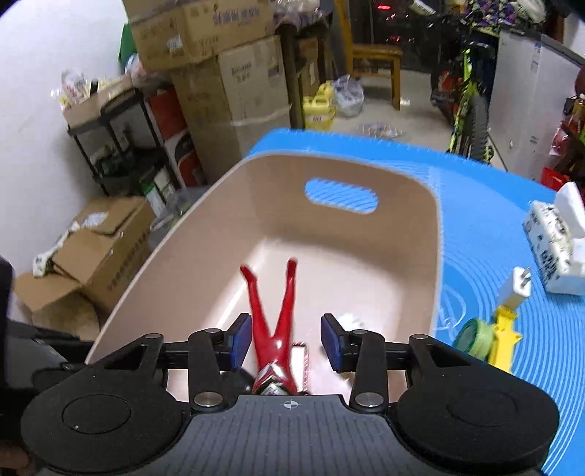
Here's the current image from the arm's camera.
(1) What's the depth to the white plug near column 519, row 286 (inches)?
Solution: 8.6
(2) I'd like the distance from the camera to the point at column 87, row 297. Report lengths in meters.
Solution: 0.755
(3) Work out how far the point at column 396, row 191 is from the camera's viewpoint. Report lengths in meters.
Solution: 0.248
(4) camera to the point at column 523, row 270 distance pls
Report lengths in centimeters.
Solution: 22.5
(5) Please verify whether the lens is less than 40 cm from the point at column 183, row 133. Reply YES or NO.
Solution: NO.
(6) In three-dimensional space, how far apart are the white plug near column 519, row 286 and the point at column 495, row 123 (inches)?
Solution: 68.6
